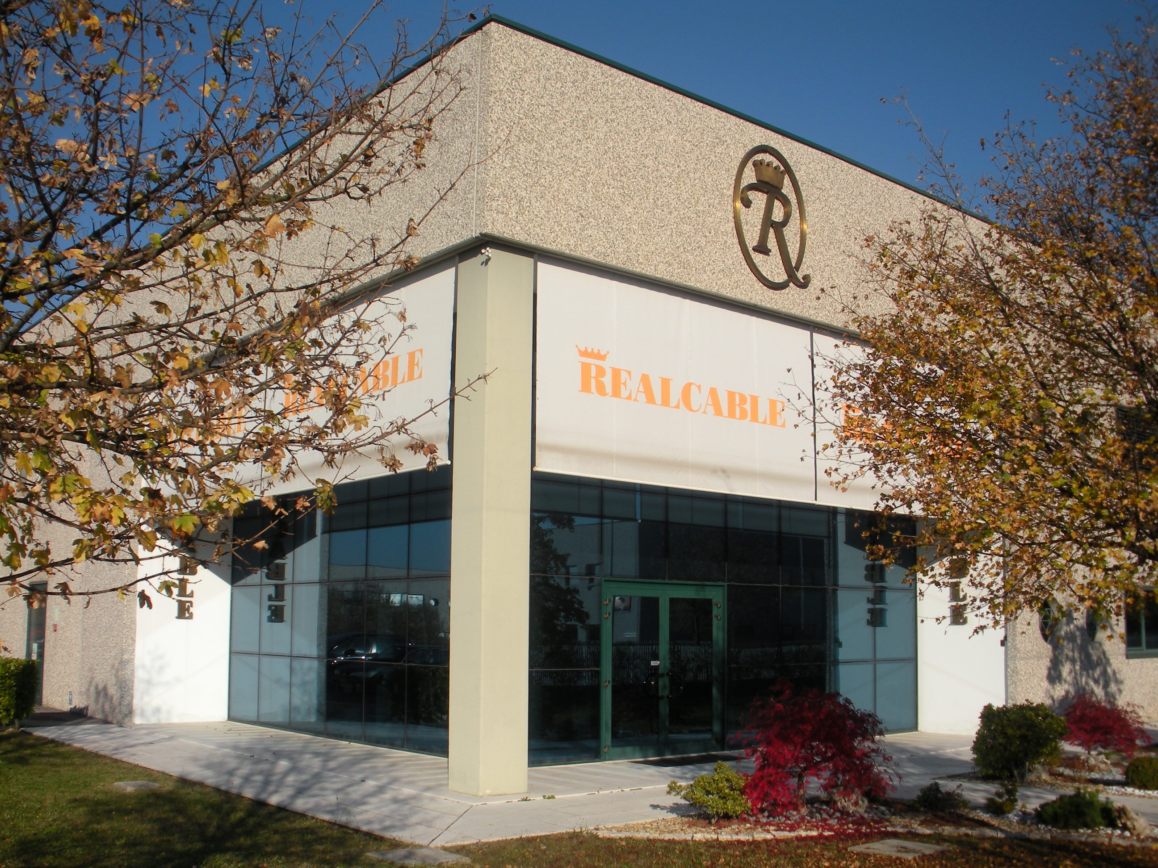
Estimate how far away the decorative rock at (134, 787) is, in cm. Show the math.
Edge pixels: (114, 786), (160, 785)
Actual size: about 46.7 cm
Apparent size = sqrt((160 - 114)^2 + (786 - 785)^2) = 46 px
Focal length: about 1170 px
Depth = focal length * actual size / apparent size = 1170 * 46.7 / 46 = 1187.8 cm
